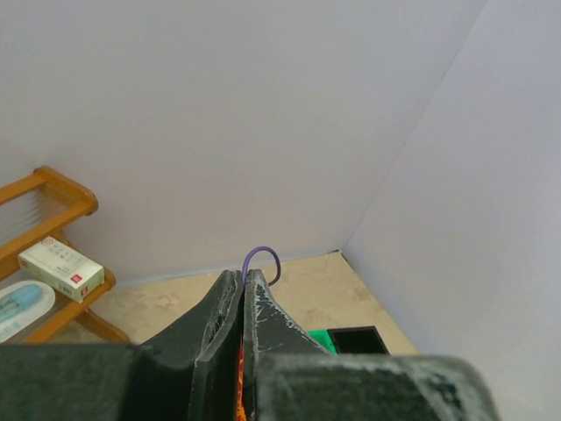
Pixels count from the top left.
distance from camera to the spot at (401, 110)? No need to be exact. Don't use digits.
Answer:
Thirty-three inches
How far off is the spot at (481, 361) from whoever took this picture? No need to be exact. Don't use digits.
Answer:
Thirty-two inches
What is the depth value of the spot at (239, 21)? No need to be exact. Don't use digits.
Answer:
Twenty-one inches
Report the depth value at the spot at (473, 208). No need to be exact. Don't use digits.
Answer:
Thirty-two inches
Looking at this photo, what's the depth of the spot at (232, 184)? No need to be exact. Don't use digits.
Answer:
Twenty-nine inches
